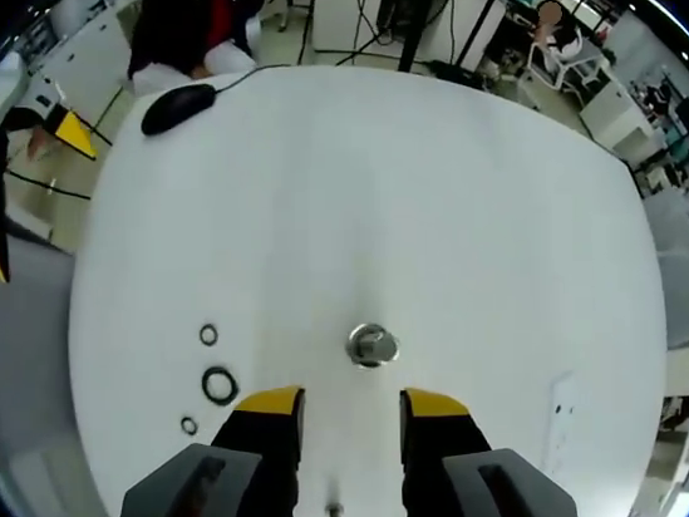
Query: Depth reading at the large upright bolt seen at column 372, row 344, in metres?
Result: 0.15 m
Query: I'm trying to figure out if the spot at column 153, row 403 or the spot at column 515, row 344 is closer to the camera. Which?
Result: the spot at column 153, row 403
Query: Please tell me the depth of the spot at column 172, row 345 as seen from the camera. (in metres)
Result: 0.19 m
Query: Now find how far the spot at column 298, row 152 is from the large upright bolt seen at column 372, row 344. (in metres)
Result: 0.21 m
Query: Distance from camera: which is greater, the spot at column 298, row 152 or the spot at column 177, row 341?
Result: the spot at column 298, row 152
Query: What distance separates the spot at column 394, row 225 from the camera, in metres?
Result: 0.25 m
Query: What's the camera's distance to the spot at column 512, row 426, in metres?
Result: 0.20 m
